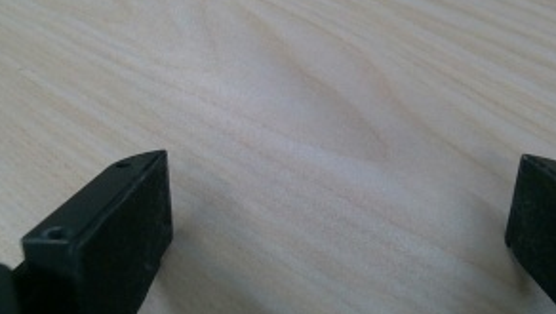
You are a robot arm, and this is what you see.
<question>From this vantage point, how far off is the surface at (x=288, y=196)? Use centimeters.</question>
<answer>10.7 cm</answer>
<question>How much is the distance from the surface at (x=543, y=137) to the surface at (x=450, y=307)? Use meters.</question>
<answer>0.056 m</answer>
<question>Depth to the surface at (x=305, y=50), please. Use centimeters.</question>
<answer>12.8 cm</answer>
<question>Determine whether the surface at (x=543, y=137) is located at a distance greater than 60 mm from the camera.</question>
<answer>yes</answer>
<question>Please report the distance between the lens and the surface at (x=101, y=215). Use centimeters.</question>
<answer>6.4 cm</answer>
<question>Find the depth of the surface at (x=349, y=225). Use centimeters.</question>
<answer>10.3 cm</answer>
